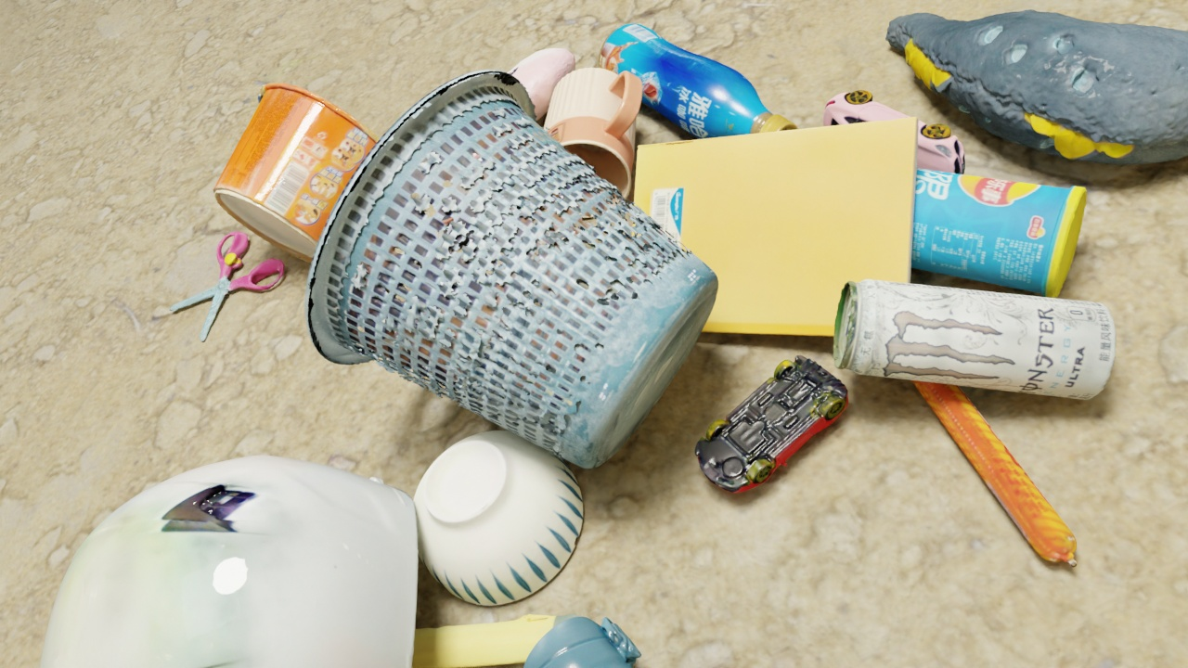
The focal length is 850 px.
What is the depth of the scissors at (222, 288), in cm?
84.2
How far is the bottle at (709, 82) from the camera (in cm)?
74.4
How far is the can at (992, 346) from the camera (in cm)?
50.6
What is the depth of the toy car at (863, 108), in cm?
64.3
